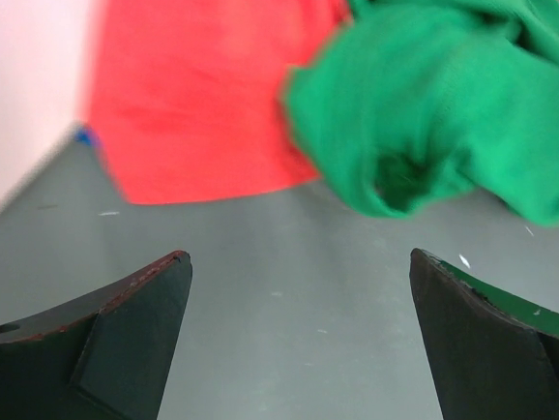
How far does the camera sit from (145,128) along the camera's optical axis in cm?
21.9

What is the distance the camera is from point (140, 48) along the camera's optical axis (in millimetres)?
199

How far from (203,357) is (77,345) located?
0.581 ft

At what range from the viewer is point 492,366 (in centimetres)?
8.2

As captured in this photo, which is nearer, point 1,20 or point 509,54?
point 509,54

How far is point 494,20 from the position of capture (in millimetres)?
218

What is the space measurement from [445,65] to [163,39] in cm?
14.8

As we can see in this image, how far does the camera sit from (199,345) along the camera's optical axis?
0.24 meters

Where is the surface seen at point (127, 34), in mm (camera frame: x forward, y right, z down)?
(200, -80, -92)

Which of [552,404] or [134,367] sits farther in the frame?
[134,367]

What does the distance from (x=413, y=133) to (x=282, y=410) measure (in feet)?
0.63

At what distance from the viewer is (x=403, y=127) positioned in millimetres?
211

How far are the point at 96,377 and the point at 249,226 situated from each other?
17.3 cm

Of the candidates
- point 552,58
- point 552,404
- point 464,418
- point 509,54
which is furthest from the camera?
point 552,58

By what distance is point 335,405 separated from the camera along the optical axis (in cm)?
25.0

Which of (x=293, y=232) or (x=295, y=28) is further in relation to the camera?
(x=293, y=232)

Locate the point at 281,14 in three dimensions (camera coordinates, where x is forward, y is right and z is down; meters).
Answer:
(0.207, 0.001, -0.108)

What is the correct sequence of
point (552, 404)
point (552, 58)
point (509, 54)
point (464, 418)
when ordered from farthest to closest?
point (552, 58), point (509, 54), point (464, 418), point (552, 404)

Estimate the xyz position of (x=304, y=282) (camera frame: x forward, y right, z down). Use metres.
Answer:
(0.255, 0.017, 0.049)

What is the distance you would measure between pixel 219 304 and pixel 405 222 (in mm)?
142

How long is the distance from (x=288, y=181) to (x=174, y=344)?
0.478 ft

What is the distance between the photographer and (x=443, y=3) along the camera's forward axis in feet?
0.71

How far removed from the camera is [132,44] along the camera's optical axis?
0.655ft
